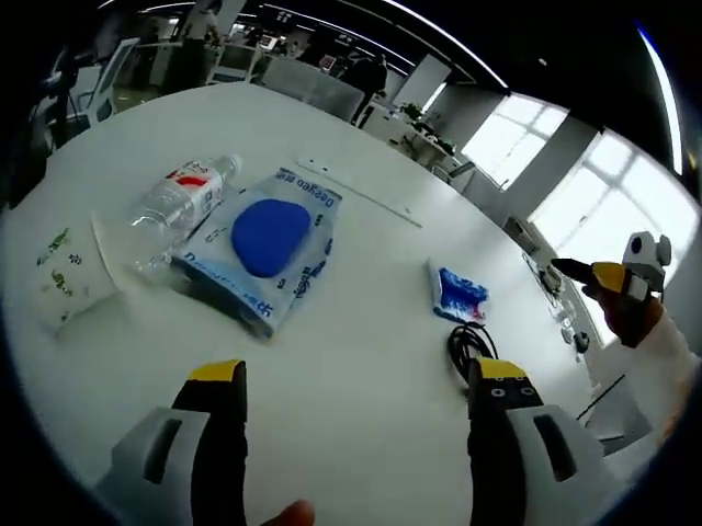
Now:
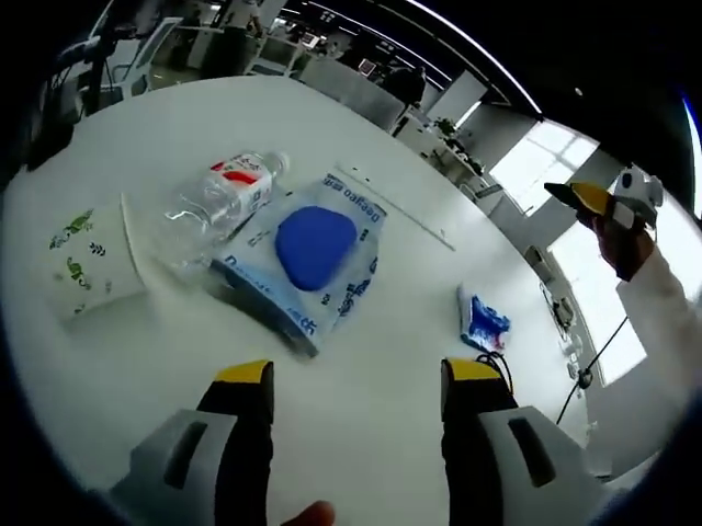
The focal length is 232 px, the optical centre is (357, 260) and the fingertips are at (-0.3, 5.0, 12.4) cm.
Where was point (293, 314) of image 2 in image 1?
[249, 299]
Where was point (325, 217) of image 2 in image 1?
[279, 208]
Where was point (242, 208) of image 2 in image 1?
[196, 209]
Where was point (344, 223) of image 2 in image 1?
[299, 211]
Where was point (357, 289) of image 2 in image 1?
[313, 272]
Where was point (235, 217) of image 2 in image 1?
[190, 218]
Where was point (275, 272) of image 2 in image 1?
[232, 263]
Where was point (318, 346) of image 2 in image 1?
[275, 327]
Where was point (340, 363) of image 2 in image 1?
[301, 342]
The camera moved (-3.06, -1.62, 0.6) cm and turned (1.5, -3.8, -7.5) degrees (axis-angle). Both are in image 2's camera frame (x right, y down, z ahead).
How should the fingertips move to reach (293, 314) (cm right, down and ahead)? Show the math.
Same point in image 1: (249, 299)
Lens distortion: too large to triangulate
Depth ≈ 17.0 cm
Right of the camera ≈ -5.0 cm
Down from the camera ≈ 4.1 cm
From the fingertips = (right, down, depth) - fingertips = (-5.0, 4.1, 17.0) - (-0.3, 5.0, 12.4) = (-4.7, -0.9, 4.6) cm
Is that point where the fingertips would close? no
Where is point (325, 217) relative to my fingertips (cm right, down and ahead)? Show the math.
Same point in image 1: (279, 208)
Lens distortion: too large to triangulate
Depth ≈ 25.2 cm
Right of the camera ≈ -3.6 cm
Down from the camera ≈ -4.8 cm
From the fingertips = (right, down, depth) - fingertips = (-3.6, -4.8, 25.2) - (-0.3, 5.0, 12.4) = (-3.3, -9.8, 12.8) cm
Is that point where the fingertips would close? no
